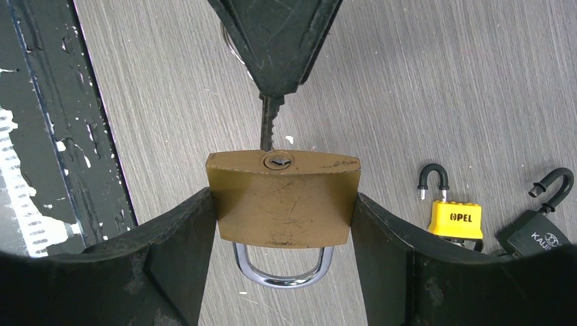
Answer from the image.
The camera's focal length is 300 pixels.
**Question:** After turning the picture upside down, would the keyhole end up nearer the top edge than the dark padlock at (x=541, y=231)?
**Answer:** no

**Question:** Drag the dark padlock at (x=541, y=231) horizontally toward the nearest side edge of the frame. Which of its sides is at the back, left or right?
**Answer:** left

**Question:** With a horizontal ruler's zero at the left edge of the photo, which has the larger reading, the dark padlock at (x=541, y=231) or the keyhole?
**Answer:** the dark padlock

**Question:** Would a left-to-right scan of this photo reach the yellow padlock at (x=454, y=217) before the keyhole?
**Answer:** no

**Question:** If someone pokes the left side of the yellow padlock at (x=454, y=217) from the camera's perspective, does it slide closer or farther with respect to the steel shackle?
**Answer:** farther

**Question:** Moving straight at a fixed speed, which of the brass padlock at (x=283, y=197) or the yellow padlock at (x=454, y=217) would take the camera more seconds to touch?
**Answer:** the yellow padlock

